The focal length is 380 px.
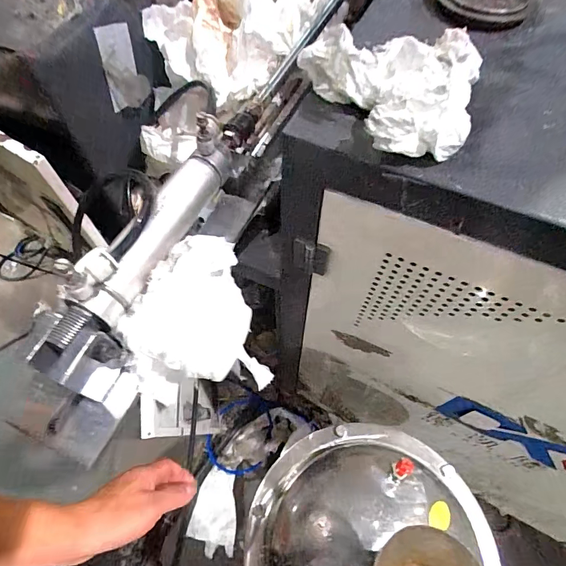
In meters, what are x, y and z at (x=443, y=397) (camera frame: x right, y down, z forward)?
(0.243, 0.173, 0.579)

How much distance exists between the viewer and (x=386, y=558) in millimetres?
322

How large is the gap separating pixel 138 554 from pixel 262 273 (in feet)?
2.85

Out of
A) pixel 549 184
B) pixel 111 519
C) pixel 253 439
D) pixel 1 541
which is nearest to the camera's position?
pixel 549 184

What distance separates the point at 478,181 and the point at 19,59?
1.369 feet

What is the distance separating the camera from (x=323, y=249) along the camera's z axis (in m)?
0.39

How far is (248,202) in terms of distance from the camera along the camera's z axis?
1.186 feet

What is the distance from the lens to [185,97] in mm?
457

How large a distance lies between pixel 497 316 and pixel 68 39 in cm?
49.1

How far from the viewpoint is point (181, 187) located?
29.6 centimetres

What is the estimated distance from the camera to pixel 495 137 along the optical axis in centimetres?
29.1

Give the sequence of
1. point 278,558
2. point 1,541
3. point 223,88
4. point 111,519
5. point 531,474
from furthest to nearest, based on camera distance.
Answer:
1. point 531,474
2. point 278,558
3. point 223,88
4. point 111,519
5. point 1,541

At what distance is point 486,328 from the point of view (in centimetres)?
39.0

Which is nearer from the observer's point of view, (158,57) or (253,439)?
(158,57)

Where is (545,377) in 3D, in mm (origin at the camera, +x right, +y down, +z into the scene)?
(287, 104, 419)

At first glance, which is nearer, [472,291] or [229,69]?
[472,291]

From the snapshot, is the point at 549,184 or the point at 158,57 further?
the point at 158,57

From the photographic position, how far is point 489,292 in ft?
1.11

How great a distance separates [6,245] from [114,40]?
1303 mm

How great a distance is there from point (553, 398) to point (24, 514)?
21.34 inches

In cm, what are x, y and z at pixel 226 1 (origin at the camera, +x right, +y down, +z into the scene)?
(-6.8, -33.8, 45.9)

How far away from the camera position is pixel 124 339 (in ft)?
0.89

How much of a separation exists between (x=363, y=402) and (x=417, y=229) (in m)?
0.58
